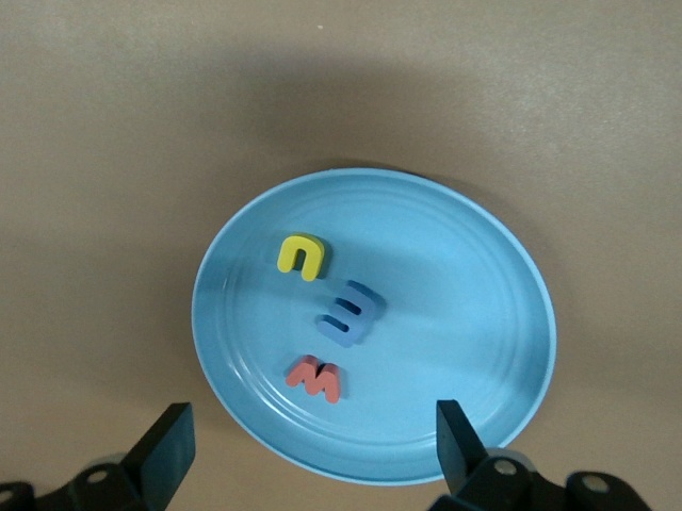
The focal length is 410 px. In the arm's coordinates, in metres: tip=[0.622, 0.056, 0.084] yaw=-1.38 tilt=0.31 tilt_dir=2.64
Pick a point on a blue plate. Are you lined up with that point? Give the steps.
Blue plate: at (463, 330)
Where the gripper would land: (349, 317)
Gap right in the image ~ 0.063 m
Gap up in the image ~ -0.006 m
Image right, in the arm's axes = (cos(yaw), sin(yaw)) = (cos(-1.38), sin(-1.38)) = (0.190, -0.982)
Image up, in the arm's axes = (-sin(yaw), cos(yaw)) = (0.982, 0.190)
Move = gap right * image right + gap up * image up = 0.063 * (0.190, -0.982) + (-0.006) * (0.982, 0.190) = (0.006, -0.063) m
Target = tip + move = (0.622, 0.056) + (0.006, -0.063) = (0.628, -0.007) m
Length of the move = sqrt(0.006**2 + (-0.063)**2) = 0.063 m
Lined up (within 0.02 m)? 0.063 >= 0.02, so no
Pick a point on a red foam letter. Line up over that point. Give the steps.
Red foam letter: at (304, 373)
Where the gripper would land: (349, 317)
Gap right in the image ~ -0.029 m
Gap up in the image ~ -0.042 m
Image right, in the arm's axes = (cos(yaw), sin(yaw)) = (cos(-1.38), sin(-1.38)) = (0.190, -0.982)
Image up, in the arm's axes = (-sin(yaw), cos(yaw)) = (0.982, 0.190)
Move = gap right * image right + gap up * image up = -0.029 * (0.190, -0.982) + (-0.042) * (0.982, 0.190) = (-0.047, 0.020) m
Target = tip + move = (0.622, 0.056) + (-0.047, 0.020) = (0.575, 0.076) m
Length of the move = sqrt((-0.047)**2 + 0.020**2) = 0.051 m
Lined up to begin with (within 0.02 m)? 0.051 >= 0.02, so no
